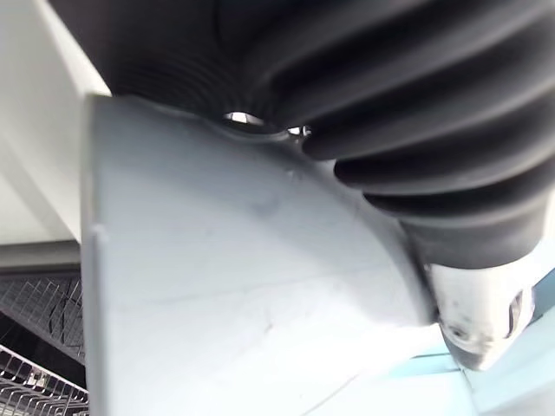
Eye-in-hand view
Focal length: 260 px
The distance of the cup at column 226, row 295 from the point at column 267, row 347 is about 2.0 centimetres.
The scene depth at the cup at column 226, row 295 is 6.9 centimetres.
Measured from the camera, the point at column 159, row 307 is 6.3 centimetres away.
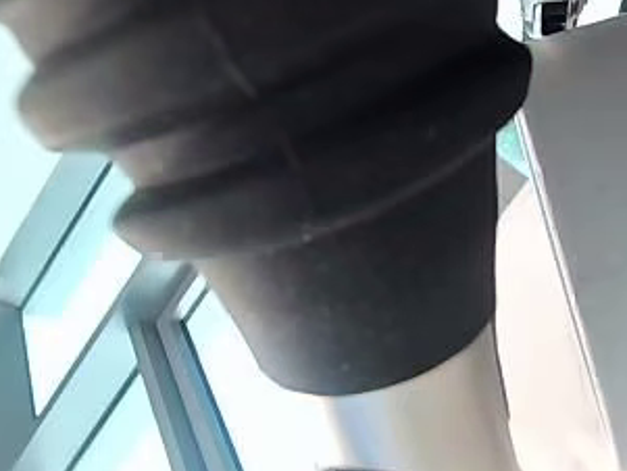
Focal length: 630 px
The distance of the point at column 417, row 180 from the point at column 446, row 219 is about 0.7 centimetres.
The scene depth at the point at column 417, row 180 is 5.8 centimetres.
Measured from the camera, the point at column 542, row 138 is 10.0 centimetres away.
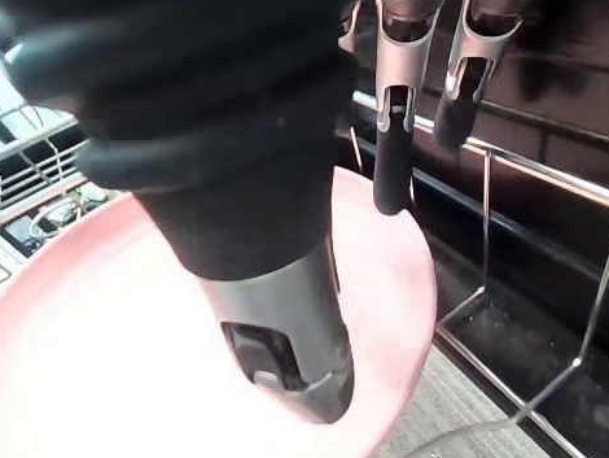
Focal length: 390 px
The distance of the plate at column 99, row 385 from the point at column 113, row 328 is about 3.3 centimetres.
The scene depth at the plate at column 99, row 385 is 18.1 centimetres.
Measured from the camera, the point at column 223, row 288 is 7.2 centimetres away.
